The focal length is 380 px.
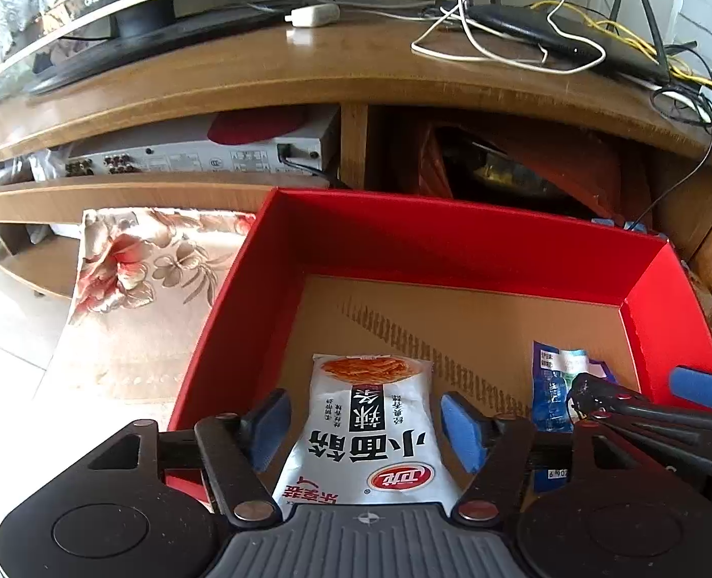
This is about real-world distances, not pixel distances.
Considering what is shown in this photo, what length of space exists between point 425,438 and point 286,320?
13.4 cm

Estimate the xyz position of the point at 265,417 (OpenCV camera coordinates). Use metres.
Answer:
(-0.029, 0.041, 0.115)

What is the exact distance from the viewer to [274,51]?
0.274 metres

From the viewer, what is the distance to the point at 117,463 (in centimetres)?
7.2

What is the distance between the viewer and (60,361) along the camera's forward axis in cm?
22.3

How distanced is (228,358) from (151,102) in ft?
0.634

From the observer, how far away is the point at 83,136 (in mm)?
237

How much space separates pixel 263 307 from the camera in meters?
0.219

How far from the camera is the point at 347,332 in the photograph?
0.243 m

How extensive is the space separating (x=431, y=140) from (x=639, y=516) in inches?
12.58

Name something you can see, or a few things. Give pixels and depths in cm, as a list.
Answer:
- red box (450, 237): 23.9 cm
- floral cloth (135, 283): 27.3 cm
- long wooden TV stand (247, 87): 21.7 cm

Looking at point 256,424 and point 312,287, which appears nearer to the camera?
point 256,424

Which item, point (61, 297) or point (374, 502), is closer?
point (374, 502)

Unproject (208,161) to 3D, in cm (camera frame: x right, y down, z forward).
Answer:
(-13.0, -11.3, 30.5)

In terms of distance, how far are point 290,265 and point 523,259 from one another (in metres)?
0.158

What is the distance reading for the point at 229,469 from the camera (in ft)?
0.240

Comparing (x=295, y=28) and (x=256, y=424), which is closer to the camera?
(x=256, y=424)

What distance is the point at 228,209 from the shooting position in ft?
0.945
